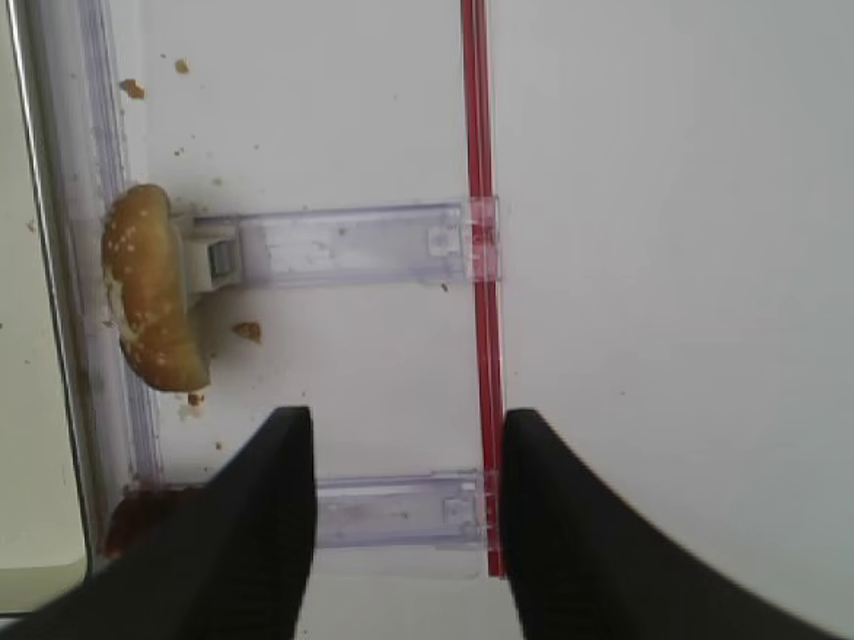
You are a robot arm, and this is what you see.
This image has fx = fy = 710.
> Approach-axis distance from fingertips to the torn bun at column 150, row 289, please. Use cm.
12.9 centimetres.
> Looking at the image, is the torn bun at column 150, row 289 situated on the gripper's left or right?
Left.
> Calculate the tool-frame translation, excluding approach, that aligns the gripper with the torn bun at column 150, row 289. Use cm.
8.8 centimetres left, 2.3 centimetres down.
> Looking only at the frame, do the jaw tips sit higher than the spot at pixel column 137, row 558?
Yes.
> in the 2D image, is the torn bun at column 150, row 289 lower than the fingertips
No.
